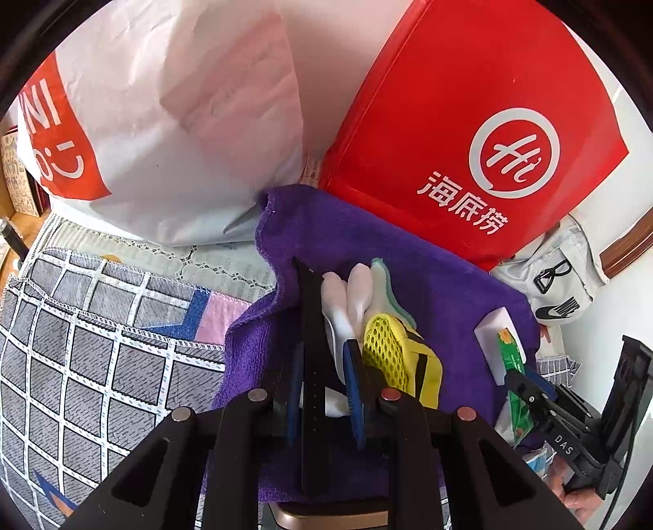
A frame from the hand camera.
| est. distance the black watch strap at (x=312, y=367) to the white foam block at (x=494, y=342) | 9.0 inches |
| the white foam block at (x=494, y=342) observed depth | 8.8 inches |
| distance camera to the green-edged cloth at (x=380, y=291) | 7.2 inches |
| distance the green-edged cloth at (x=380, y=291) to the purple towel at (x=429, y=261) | 3.1 inches |
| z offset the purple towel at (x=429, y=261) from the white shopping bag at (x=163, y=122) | 6.6 inches |
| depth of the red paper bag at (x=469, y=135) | 4.9 inches |
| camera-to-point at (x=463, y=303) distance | 9.7 inches |
